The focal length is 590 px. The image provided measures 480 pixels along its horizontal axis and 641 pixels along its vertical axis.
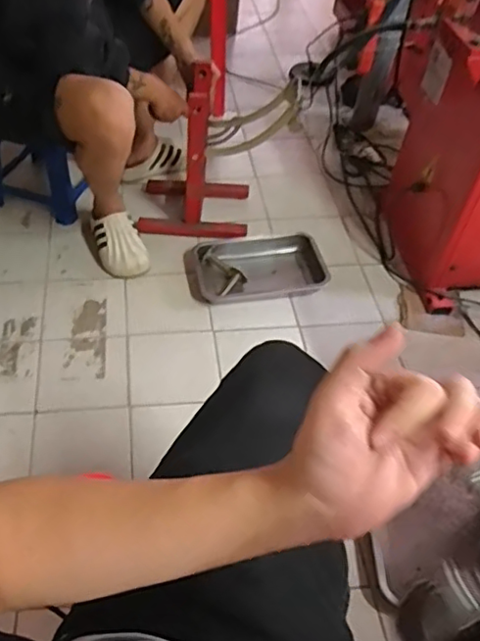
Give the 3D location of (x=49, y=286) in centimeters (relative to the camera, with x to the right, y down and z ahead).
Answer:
(-46.1, -7.8, 135.9)

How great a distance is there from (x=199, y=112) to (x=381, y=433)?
1.136m

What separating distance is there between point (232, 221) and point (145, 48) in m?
0.459

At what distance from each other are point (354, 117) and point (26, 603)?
1.772m

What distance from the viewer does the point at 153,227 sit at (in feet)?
4.941

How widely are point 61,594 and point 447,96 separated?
1281 millimetres

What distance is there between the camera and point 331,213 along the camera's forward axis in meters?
1.644

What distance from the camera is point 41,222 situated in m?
1.513

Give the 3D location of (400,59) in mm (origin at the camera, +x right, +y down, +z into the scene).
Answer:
(409, -693, 1730)

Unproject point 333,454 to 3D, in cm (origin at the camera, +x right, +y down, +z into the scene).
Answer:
(4.4, 6.8, 30.1)

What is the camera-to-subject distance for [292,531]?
326mm

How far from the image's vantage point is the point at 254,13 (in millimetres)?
2367

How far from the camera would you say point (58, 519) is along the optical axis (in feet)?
1.085

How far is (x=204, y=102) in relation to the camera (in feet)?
4.313

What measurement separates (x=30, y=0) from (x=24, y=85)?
15.1 centimetres

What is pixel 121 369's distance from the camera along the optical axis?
1.241m

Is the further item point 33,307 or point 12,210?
point 12,210

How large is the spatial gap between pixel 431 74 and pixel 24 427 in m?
1.122

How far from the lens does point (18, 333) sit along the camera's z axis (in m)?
1.263
